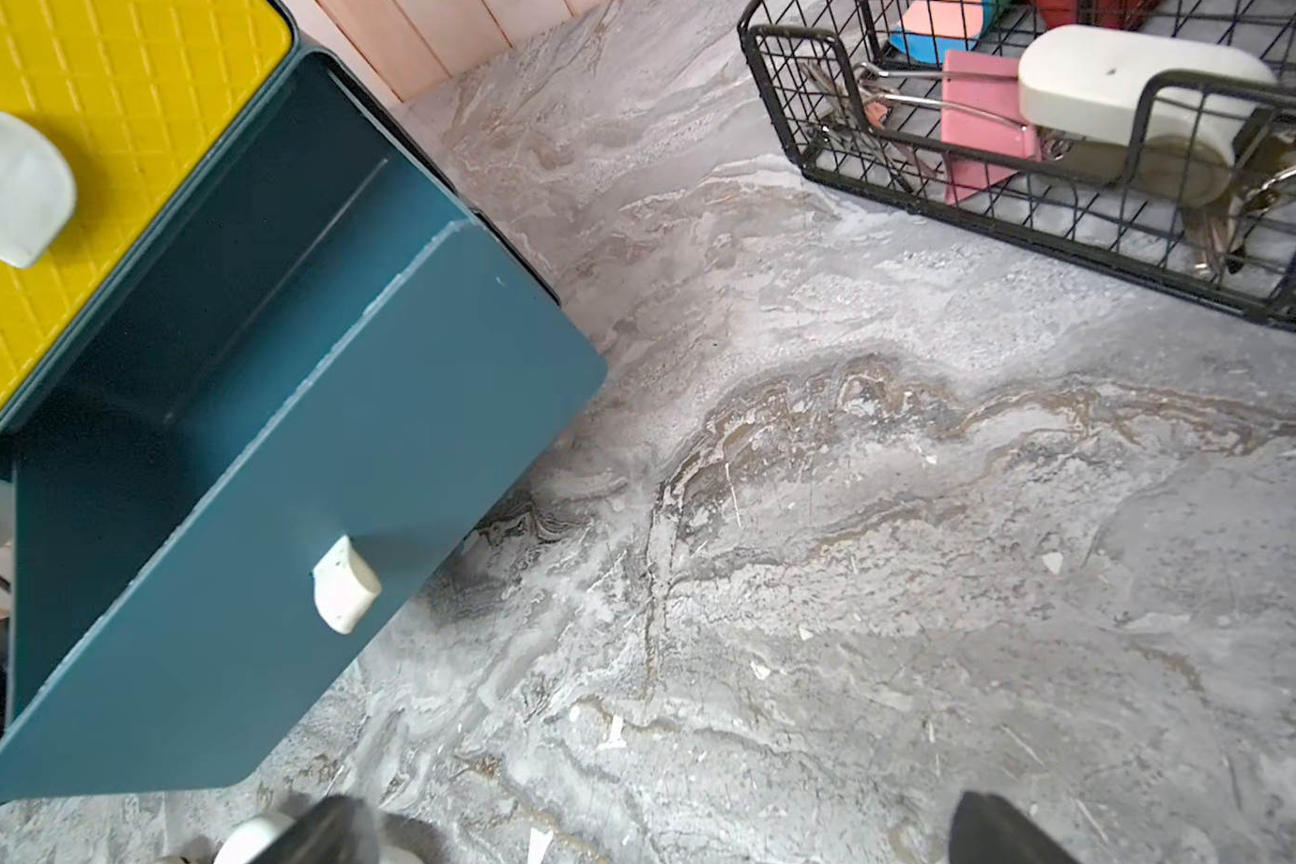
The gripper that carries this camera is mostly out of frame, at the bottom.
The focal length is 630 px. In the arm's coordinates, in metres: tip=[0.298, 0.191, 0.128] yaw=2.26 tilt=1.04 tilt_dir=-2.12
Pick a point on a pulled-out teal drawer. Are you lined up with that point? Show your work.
Pulled-out teal drawer: at (269, 548)
Spot straight below the gripper: (863, 831)
Error right in the image ≈ -0.119 m
Error up in the image ≈ 0.062 m
Image right, in the arm's axes = (cos(yaw), sin(yaw)) = (cos(2.26), sin(2.26)) = (-0.636, 0.772)
Image up, in the arm's axes = (-sin(yaw), cos(yaw)) = (-0.772, -0.636)
Move = error right · image right + error up · image up = -0.119 · (-0.636, 0.772) + 0.062 · (-0.772, -0.636) = (0.028, -0.131) m
Target = tip + move = (0.298, 0.191) + (0.028, -0.131) = (0.326, 0.060) m
Distance to move = √(0.028² + (-0.131)²) = 0.134 m
Lined up (within 0.02 m)? 0.134 ≥ 0.02, so no
